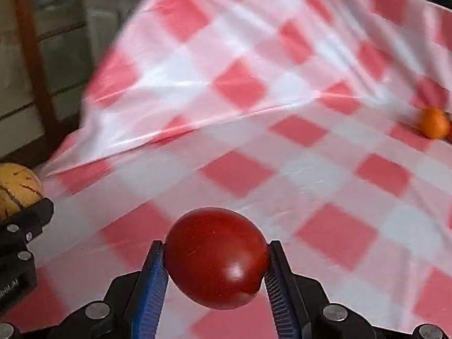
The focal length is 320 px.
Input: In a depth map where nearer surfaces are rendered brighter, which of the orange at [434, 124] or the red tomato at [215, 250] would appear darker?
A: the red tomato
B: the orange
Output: B
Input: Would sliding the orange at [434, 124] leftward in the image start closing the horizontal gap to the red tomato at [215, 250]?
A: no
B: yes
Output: B
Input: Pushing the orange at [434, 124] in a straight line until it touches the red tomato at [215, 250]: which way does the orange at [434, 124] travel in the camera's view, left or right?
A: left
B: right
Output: A
